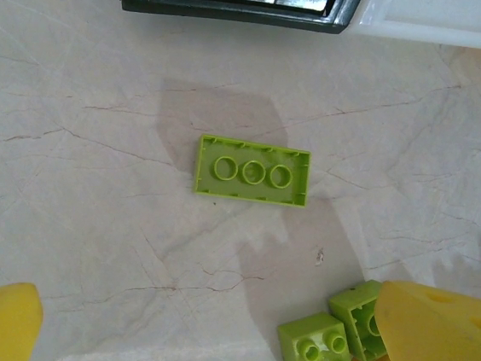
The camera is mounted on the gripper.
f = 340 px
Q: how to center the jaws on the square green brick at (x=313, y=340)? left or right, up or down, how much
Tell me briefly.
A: I'd say 5.7 centimetres to the right and 8.5 centimetres down.
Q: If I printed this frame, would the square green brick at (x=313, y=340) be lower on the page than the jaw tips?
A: Yes.
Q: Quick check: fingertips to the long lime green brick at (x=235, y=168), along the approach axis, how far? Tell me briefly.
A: Something like 9.5 centimetres.
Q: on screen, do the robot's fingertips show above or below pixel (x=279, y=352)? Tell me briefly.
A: The robot's fingertips appear above pixel (x=279, y=352) in the frame.
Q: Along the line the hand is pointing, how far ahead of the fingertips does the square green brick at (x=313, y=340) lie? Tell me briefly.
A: 5.1 centimetres ahead.
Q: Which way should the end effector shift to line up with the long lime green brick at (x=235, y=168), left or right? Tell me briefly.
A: Right, that's it.
